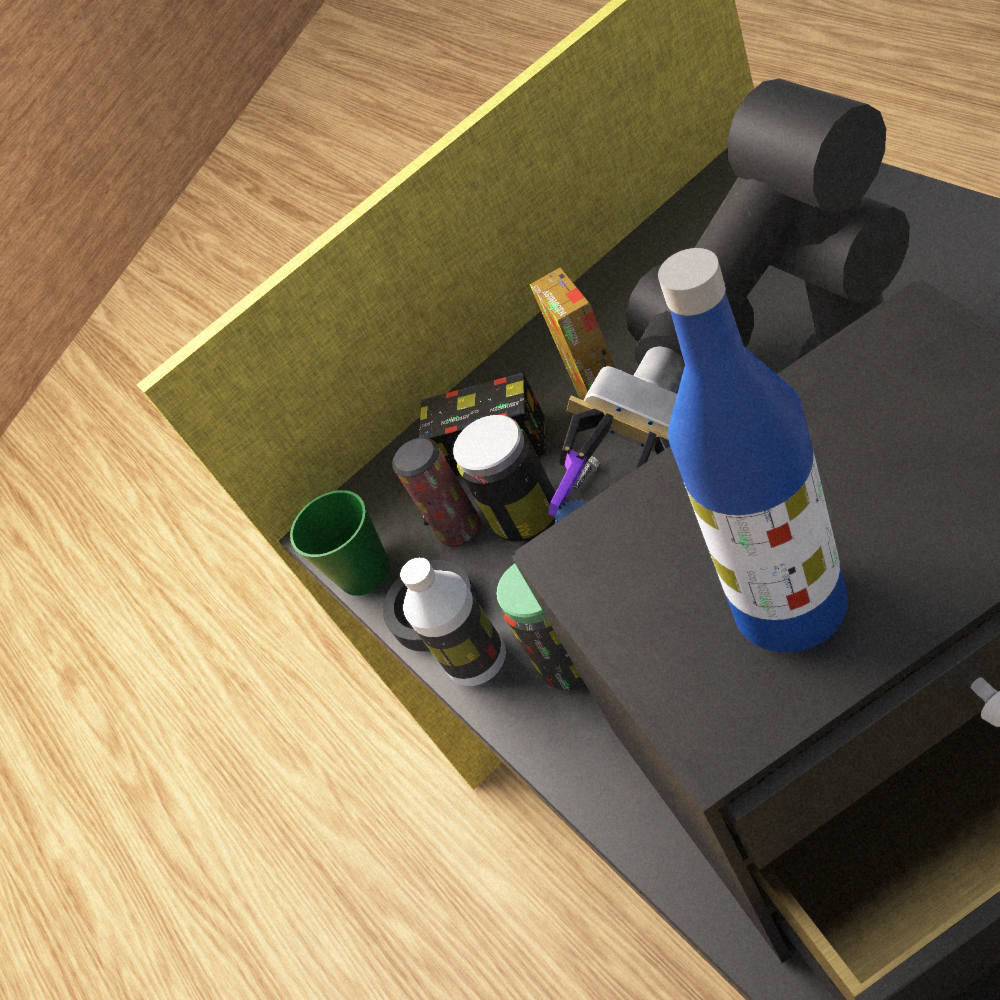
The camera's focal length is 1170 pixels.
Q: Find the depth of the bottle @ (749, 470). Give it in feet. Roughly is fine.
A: Depth: 2ft.
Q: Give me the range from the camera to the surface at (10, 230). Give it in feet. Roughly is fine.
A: 10ft from the camera.
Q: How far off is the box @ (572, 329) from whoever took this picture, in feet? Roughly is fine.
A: 4ft from the camera.
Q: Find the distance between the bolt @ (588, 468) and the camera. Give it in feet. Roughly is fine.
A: That's 4ft.
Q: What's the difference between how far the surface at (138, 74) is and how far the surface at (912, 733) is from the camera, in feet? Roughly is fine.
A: Roughly 9ft.
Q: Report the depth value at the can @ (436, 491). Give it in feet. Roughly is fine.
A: It's 4ft away.
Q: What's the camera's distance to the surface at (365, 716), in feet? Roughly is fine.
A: The camera is 7ft from the surface at (365, 716).
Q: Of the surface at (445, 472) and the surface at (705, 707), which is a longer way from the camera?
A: Probably the surface at (445, 472).
